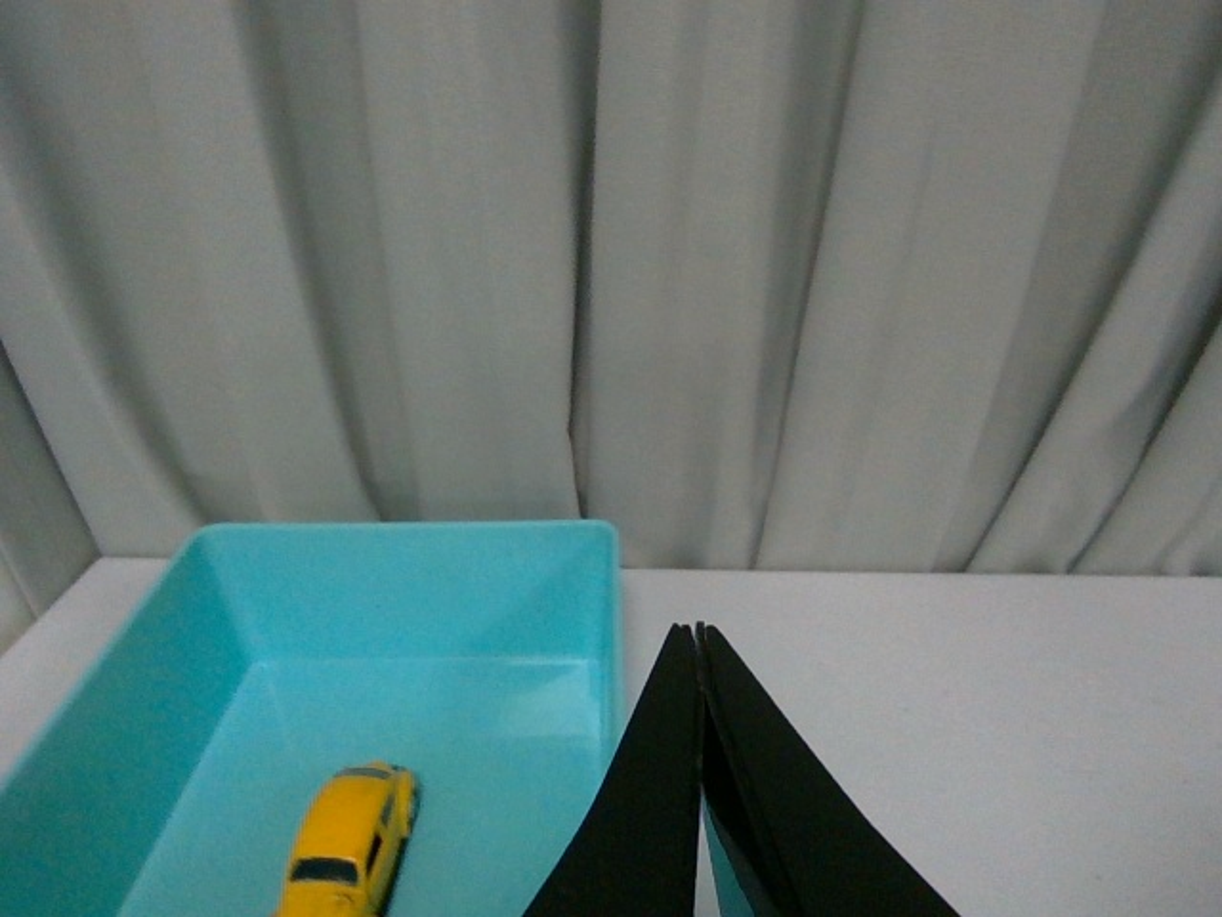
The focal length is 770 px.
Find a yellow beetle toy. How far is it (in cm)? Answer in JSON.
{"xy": [352, 845], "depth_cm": 32.9}
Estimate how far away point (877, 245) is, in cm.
40.2
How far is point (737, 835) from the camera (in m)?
0.073
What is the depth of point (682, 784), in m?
0.070
